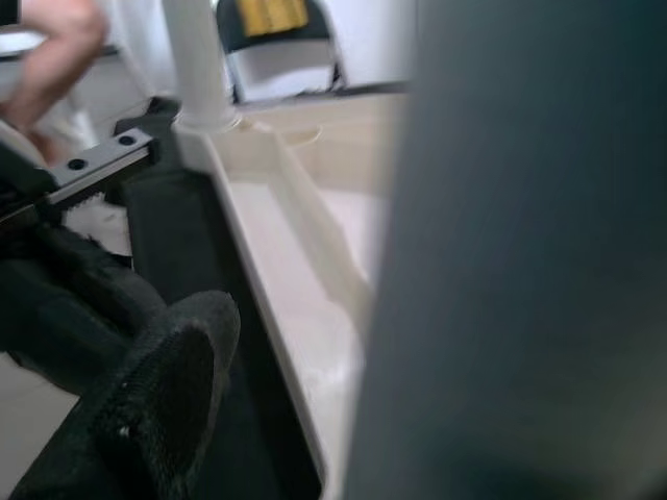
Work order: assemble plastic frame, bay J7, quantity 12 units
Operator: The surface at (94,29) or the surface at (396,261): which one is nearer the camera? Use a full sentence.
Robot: In the comparison between the surface at (94,29) and the surface at (396,261), the closer to the camera is the surface at (396,261).
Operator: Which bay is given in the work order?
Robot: Bay J7
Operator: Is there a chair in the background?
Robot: Yes, part of a chair can be seen at the top of the photo.
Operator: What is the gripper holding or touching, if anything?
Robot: It isn't clear, because a large, blurry grey shape blocks the right side of the view and no contact with the gripper can be seen.
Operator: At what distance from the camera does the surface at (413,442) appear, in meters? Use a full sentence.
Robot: The camera's distance to the surface at (413,442) comes out to 0.087 m.
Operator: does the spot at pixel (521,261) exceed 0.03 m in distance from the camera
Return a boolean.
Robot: true
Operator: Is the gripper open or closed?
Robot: It can't be told for sure, because only the black finger on the left is clearly visible.
